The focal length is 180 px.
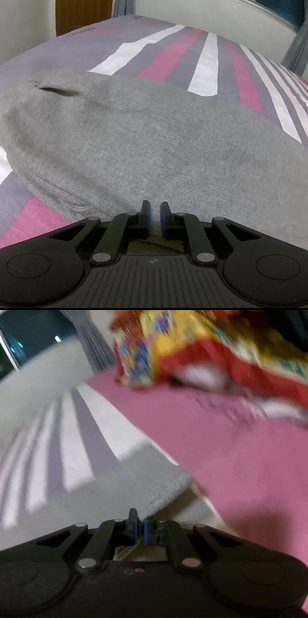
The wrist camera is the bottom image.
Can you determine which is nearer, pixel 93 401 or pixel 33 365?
pixel 93 401

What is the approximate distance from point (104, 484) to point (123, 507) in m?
0.059

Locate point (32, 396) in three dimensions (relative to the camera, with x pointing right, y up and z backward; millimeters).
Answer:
(-1270, 738, -1436)

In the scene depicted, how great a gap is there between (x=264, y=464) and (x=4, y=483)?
650 millimetres

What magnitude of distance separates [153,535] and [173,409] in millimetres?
297

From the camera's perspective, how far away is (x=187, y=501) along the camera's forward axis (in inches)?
7.33

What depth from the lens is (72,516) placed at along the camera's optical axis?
0.221m

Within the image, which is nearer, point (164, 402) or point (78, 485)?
point (78, 485)

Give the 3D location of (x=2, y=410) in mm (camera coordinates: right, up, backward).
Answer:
(-1613, 614, -1295)

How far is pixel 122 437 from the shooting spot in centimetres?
32.5

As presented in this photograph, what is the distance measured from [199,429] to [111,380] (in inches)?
24.10

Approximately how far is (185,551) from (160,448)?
210 mm

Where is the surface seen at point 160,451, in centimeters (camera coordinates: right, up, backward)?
(1.0, 1.9, -26.1)

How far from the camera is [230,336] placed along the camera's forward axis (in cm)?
25.6

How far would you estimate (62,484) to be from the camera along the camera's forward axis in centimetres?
28.3

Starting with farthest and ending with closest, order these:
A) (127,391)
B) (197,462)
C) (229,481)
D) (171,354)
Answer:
1. (127,391)
2. (171,354)
3. (197,462)
4. (229,481)

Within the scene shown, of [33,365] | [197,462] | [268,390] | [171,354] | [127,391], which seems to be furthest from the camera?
[33,365]

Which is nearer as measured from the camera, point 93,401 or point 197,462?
point 197,462

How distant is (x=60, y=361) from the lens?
1.427 m

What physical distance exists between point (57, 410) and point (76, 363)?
3.984ft

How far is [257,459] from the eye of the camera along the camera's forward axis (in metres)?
0.195

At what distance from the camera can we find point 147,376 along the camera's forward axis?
1.571ft

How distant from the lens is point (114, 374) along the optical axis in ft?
2.672
